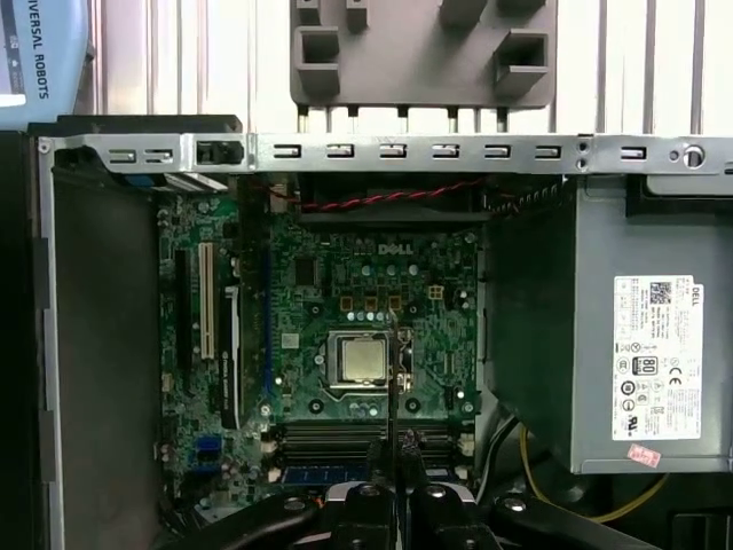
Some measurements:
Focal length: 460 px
How far from the camera would you say the spot at pixel (x=42, y=348) is?
=> Somewhere near 19.6 cm.
How far back from the lens is the spot at pixel (x=568, y=378)?
=> About 21.4 cm.
I want to know how far the spot at pixel (x=198, y=297) is from the spot at pixel (x=126, y=150).
=> Roughly 17.1 cm.
Give me the depth of the spot at pixel (x=198, y=297).
=> It's roughly 34.2 cm from the lens.
